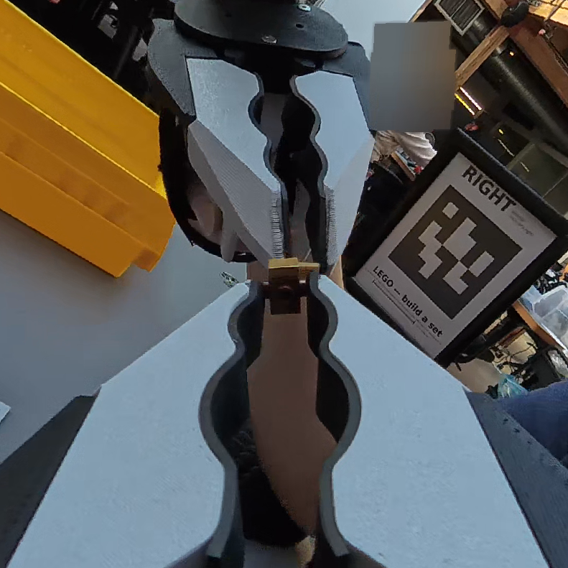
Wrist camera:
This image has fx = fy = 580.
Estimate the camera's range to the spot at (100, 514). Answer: 0.073 m
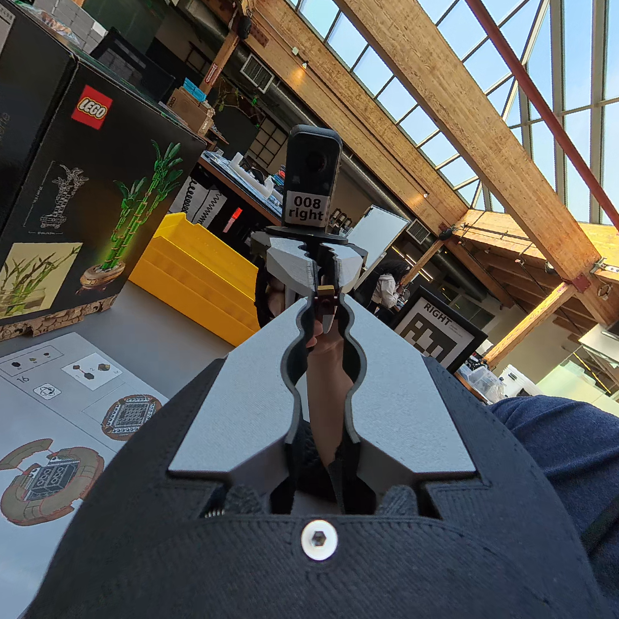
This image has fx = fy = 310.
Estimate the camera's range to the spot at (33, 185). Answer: 0.242 m
